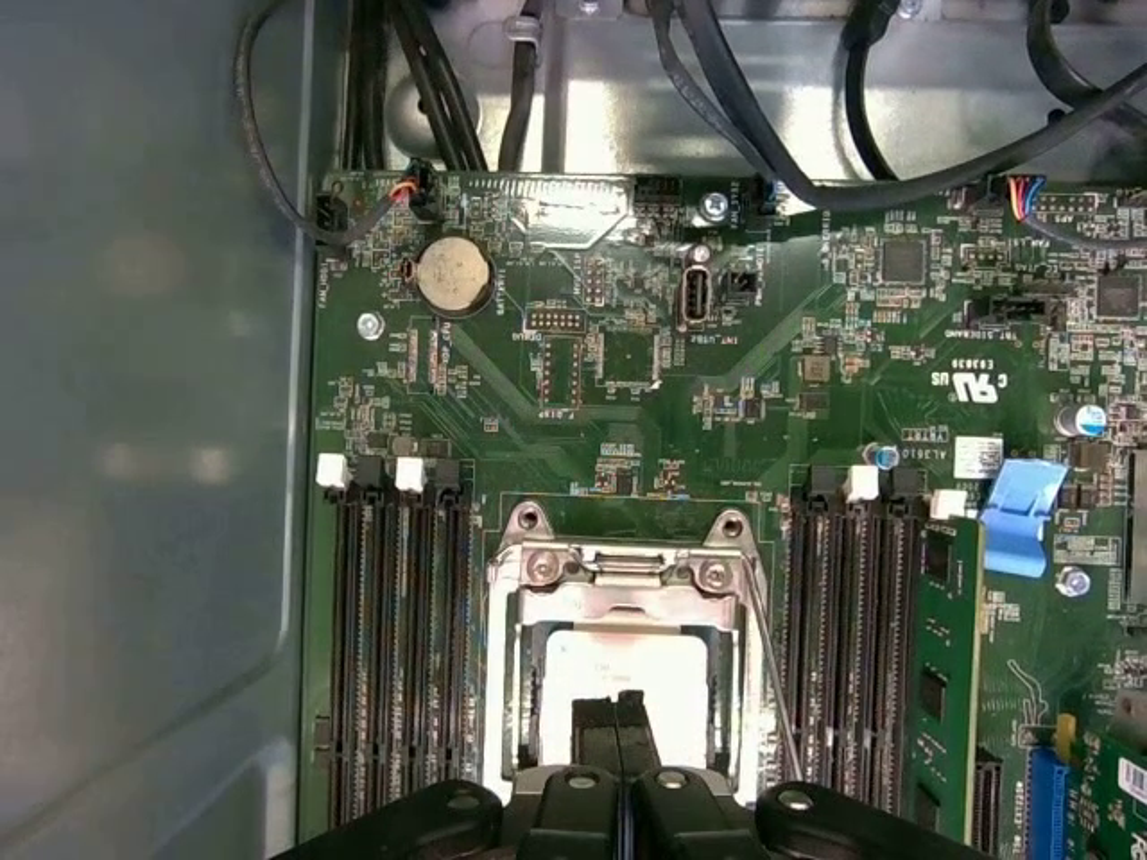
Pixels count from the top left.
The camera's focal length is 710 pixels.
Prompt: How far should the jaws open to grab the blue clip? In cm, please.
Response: Approximately 1.7 cm.

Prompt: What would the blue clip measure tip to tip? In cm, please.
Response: Approximately 3.1 cm.

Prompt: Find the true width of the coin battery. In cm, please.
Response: Approximately 2.1 cm.

